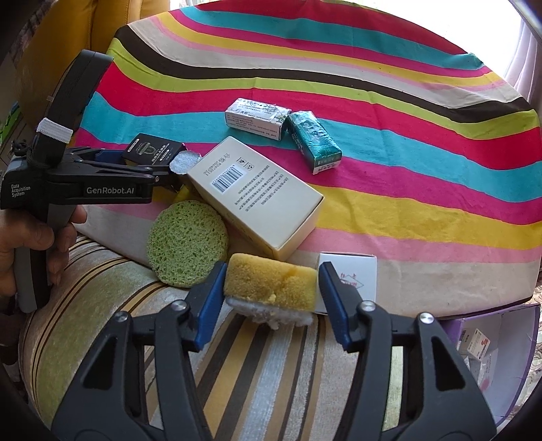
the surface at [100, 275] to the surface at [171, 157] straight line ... 13.2 cm
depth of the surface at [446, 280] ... 14.8 cm
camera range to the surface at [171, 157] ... 17.5 cm
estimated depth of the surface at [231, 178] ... 14.7 cm
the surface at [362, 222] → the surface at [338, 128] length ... 12.8 cm
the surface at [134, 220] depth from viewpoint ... 19.2 cm
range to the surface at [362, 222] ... 18.1 cm
